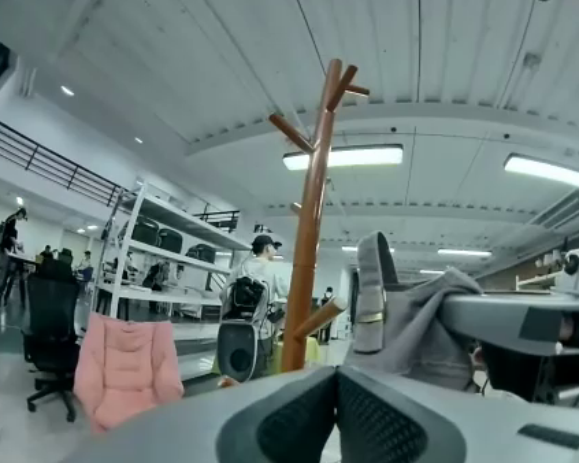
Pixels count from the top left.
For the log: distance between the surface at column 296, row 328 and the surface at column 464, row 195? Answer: About 10.6 ft apart.
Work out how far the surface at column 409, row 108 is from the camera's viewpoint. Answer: Maybe 4.6 ft.
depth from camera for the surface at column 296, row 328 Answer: About 0.8 ft from the camera.
